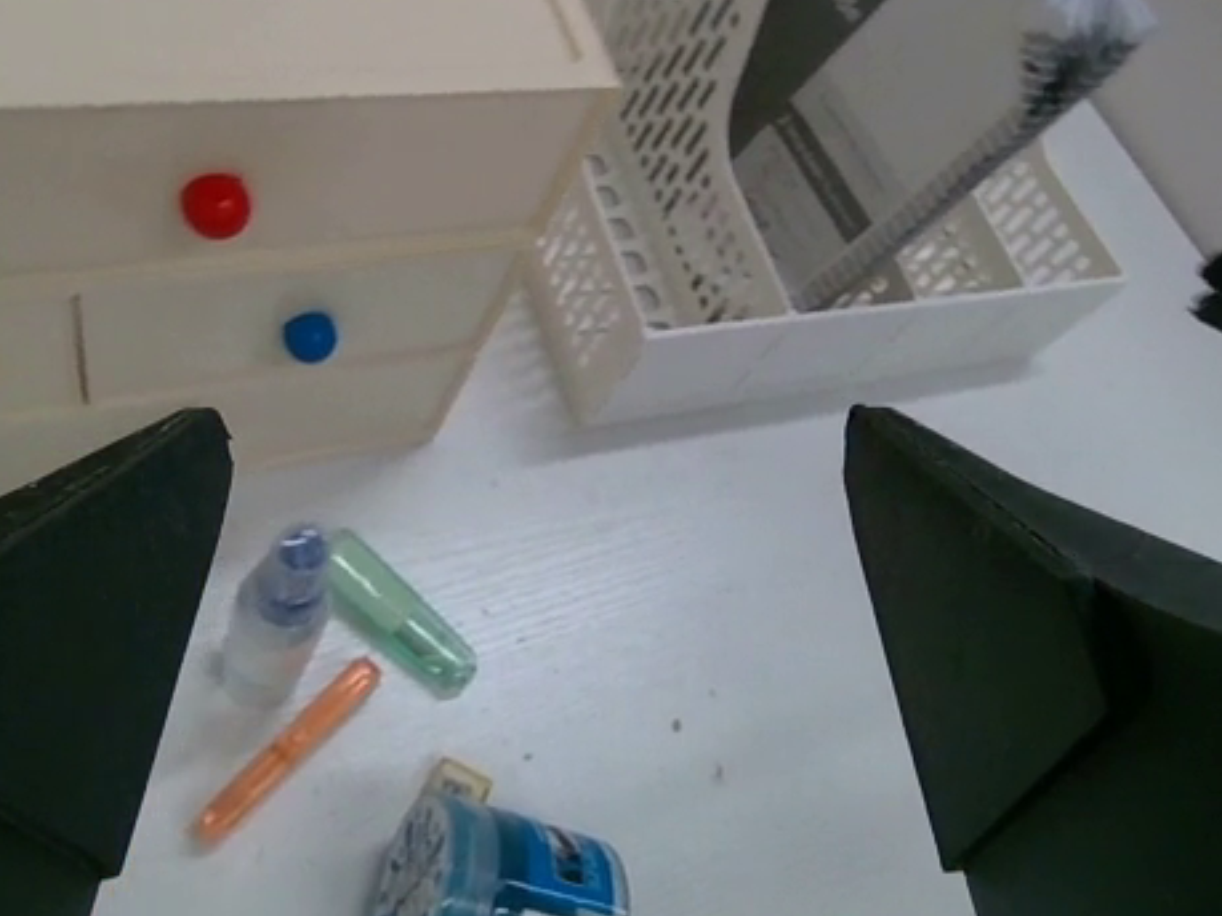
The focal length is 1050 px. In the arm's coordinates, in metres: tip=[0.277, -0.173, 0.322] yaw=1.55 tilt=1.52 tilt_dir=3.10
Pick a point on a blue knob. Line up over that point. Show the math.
Blue knob: at (310, 334)
Where the gripper would land: (281, 823)
Offset right in the picture ≈ -0.025 m (as if seen from straight overhead; perspective puts the point's pixel right of the landing spot)
Offset up in the picture ≈ 0.134 m
Picture right, in the arm's axes = (cos(yaw), sin(yaw)) = (cos(1.55), sin(1.55)) = (0.021, 1.000)
Picture up, in the arm's axes = (-sin(yaw), cos(yaw)) = (-1.000, 0.021)
Move = offset right × picture right + offset up × picture up = -0.025 × (0.021, 1.000) + 0.134 × (-1.000, 0.021) = (-0.135, -0.022) m
Target = tip + move = (0.277, -0.173) + (-0.135, -0.022) = (0.142, -0.195) m
Distance to move = √((-0.135)² + (-0.022)²) = 0.137 m
Already lined up (within 0.02 m)? 0.137 ≥ 0.02, so no
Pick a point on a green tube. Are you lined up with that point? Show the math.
Green tube: at (376, 600)
Where the gripper would land: (281, 823)
Offset right in the picture ≈ 0.024 m
Offset up in the picture ≈ 0.085 m
Picture right, in the arm's axes = (cos(yaw), sin(yaw)) = (cos(1.55), sin(1.55)) = (0.021, 1.000)
Picture up, in the arm's axes = (-sin(yaw), cos(yaw)) = (-1.000, 0.021)
Move = offset right × picture right + offset up × picture up = 0.024 × (0.021, 1.000) + 0.085 × (-1.000, 0.021) = (-0.084, 0.026) m
Target = tip + move = (0.277, -0.173) + (-0.084, 0.026) = (0.193, -0.147) m
Distance to move = √((-0.084)² + 0.026²) = 0.088 m
Lined up (within 0.02 m)? 0.088 ≥ 0.02, so no
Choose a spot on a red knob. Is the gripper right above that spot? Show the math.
Red knob: at (216, 201)
Where the gripper would land: (281, 823)
Offset right in the picture ≈ -0.058 m
Offset up in the picture ≈ 0.117 m
Picture right, in the arm's axes = (cos(yaw), sin(yaw)) = (cos(1.55), sin(1.55)) = (0.021, 1.000)
Picture up, in the arm's axes = (-sin(yaw), cos(yaw)) = (-1.000, 0.021)
Move = offset right × picture right + offset up × picture up = -0.058 × (0.021, 1.000) + 0.117 × (-1.000, 0.021) = (-0.118, -0.056) m
Target = tip + move = (0.277, -0.173) + (-0.118, -0.056) = (0.159, -0.229) m
Distance to move = √((-0.118)² + (-0.056)²) = 0.131 m
Lined up (within 0.02 m)? 0.131 ≥ 0.02, so no
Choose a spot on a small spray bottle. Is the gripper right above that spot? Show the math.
Small spray bottle: at (280, 613)
Where the gripper would land: (281, 823)
Offset right in the picture ≈ -0.018 m
Offset up in the picture ≈ 0.045 m
Picture right, in the arm's axes = (cos(yaw), sin(yaw)) = (cos(1.55), sin(1.55)) = (0.021, 1.000)
Picture up, in the arm's axes = (-sin(yaw), cos(yaw)) = (-1.000, 0.021)
Move = offset right × picture right + offset up × picture up = -0.018 × (0.021, 1.000) + 0.045 × (-1.000, 0.021) = (-0.045, -0.017) m
Target = tip + move = (0.277, -0.173) + (-0.045, -0.017) = (0.232, -0.190) m
Distance to move = √((-0.045)² + (-0.017)²) = 0.048 m
Lined up (within 0.02 m)? 0.048 ≥ 0.02, so no
